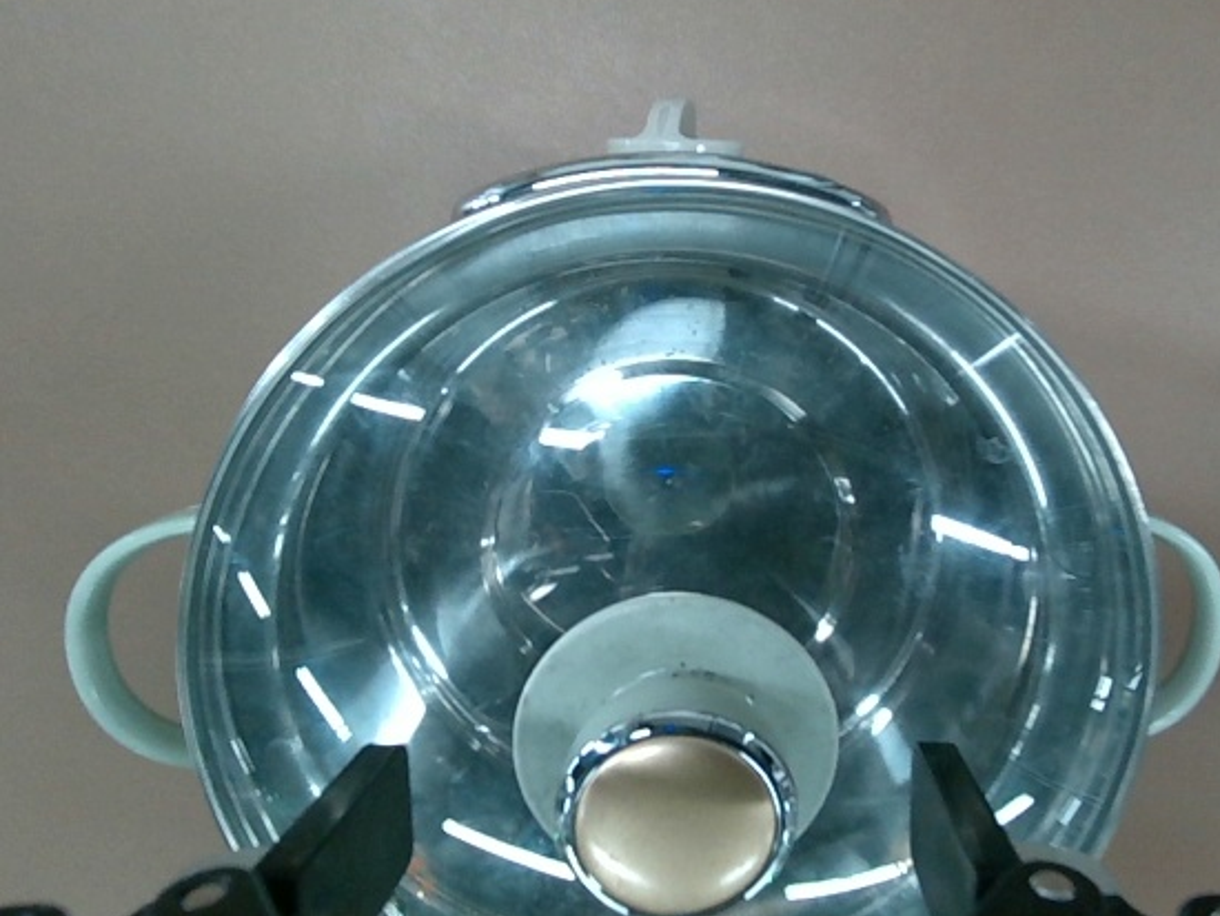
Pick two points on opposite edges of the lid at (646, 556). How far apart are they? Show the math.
Actual size ≈ 22.9 cm
Endpoints: (189, 556), (1150, 556)
Size in pixels = 1150 − 189 = 961 px
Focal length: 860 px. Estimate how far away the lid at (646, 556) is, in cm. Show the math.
Depth = focal length × actual size / size in pixels = 860 × 22.9 / 961 = 20.5 cm
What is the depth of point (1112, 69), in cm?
32.5
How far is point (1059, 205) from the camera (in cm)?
33.4
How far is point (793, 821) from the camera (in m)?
0.167
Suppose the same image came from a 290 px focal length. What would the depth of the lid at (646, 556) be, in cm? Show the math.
Depth = focal length × actual size / size in pixels = 290 × 22.9 / 961 = 6.9 cm
